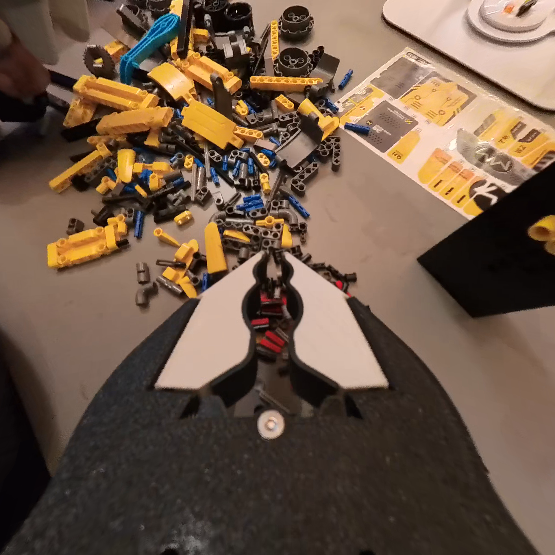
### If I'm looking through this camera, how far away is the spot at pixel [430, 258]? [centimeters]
Roughly 16.9 cm from the viewpoint.

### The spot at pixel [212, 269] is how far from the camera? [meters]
Roughly 0.182 m from the viewpoint.

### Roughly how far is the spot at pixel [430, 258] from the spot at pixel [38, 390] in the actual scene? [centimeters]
Best guess: 30.1 cm.

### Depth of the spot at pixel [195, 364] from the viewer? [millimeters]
Its depth is about 70 mm.

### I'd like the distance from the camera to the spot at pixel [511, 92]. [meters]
0.225 m, roughly.

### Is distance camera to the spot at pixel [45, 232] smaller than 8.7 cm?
no

